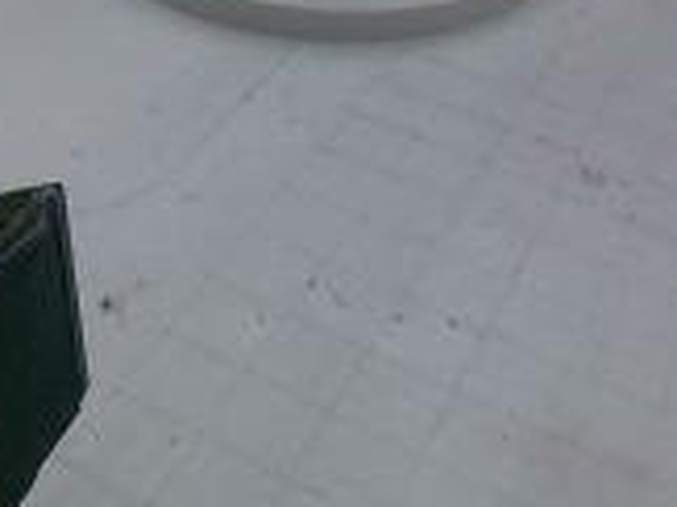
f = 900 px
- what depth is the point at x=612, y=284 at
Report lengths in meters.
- approx. 0.247m
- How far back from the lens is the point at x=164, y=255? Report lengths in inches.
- approx. 9.8in
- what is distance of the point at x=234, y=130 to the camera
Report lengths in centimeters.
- approx. 28.2cm
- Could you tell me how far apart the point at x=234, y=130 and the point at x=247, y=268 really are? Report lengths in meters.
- approx. 0.055m
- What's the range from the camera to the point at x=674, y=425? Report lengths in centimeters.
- approx. 21.9cm
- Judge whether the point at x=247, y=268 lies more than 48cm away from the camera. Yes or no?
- no
